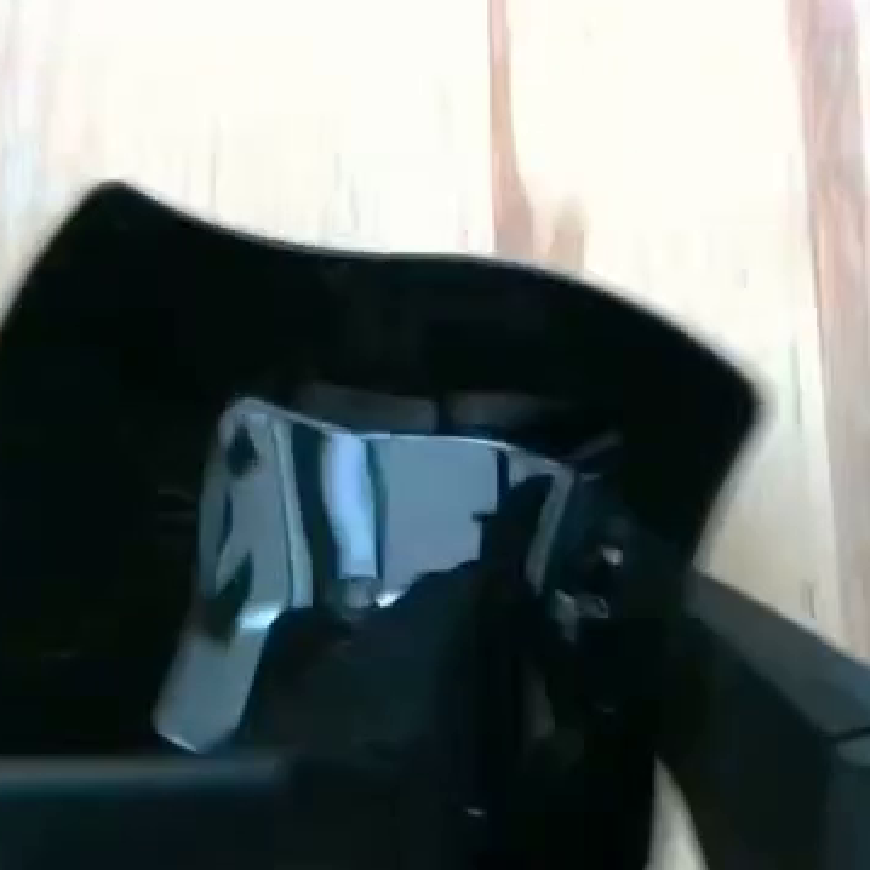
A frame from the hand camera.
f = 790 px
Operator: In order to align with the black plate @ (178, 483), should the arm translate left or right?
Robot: Left.
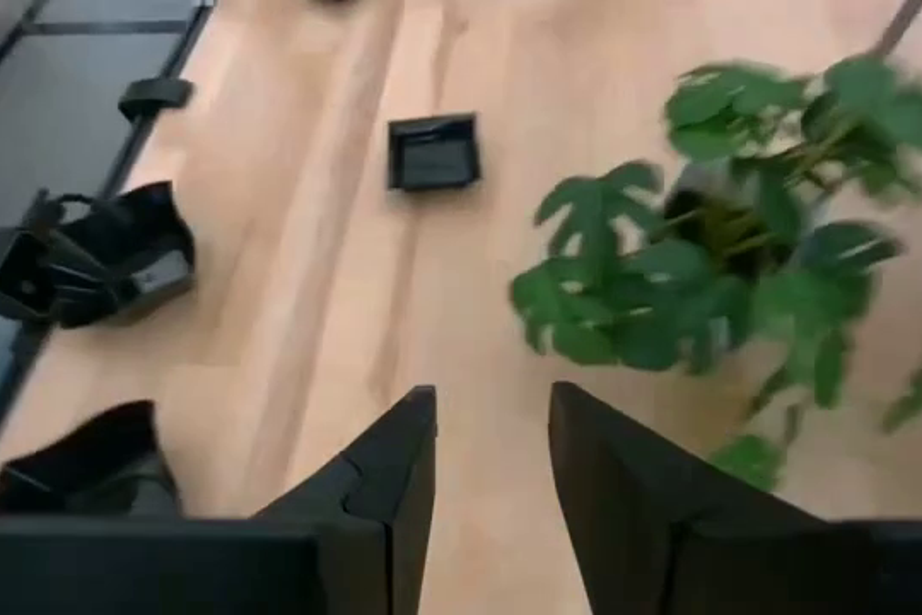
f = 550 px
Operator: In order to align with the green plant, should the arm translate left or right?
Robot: Right.
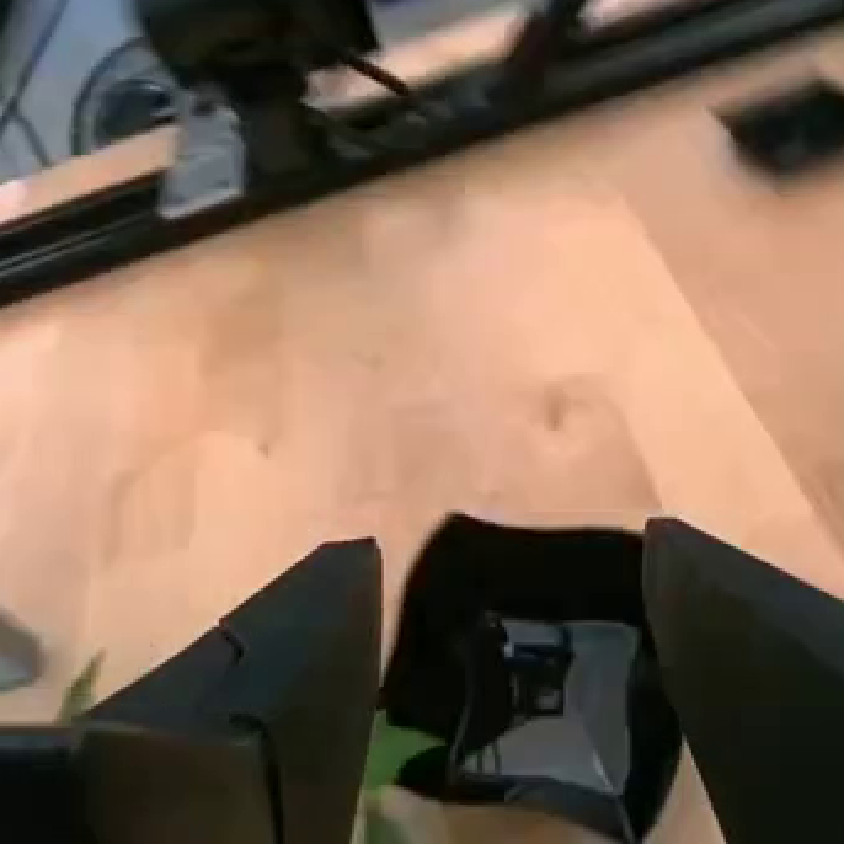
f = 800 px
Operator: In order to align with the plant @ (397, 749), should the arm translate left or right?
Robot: Left.
